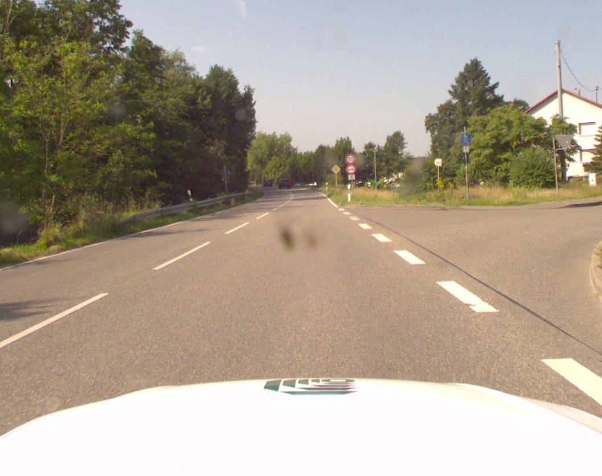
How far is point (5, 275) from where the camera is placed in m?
9.96

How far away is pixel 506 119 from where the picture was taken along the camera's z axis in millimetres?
33693

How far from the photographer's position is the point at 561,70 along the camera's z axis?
3614cm

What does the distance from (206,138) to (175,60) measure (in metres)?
9.52

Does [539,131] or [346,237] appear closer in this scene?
[346,237]

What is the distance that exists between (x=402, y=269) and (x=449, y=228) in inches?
233

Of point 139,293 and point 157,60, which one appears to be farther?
point 157,60

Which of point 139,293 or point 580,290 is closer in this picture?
point 580,290

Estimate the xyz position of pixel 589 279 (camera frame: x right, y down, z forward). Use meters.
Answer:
(3.45, 0.47, 6.71)

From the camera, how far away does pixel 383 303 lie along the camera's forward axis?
630 centimetres

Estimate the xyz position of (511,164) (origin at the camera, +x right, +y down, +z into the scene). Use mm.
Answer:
(12950, -4502, 33680)

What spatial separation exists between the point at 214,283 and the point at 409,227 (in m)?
7.49

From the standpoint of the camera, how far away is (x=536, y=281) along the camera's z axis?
22.8 ft

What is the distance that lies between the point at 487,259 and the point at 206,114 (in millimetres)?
58075

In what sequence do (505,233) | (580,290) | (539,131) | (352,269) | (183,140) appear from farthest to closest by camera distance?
1. (183,140)
2. (539,131)
3. (505,233)
4. (352,269)
5. (580,290)

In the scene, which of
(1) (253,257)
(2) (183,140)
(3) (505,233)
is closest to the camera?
(1) (253,257)

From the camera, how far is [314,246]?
1153cm

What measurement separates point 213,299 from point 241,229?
9.86m

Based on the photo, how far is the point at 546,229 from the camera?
1266 cm

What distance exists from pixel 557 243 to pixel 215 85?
63414mm

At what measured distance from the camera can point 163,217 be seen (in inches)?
881

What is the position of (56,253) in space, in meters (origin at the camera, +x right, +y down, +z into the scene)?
(-5.69, 0.31, 13.03)

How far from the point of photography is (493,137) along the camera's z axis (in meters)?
35.2
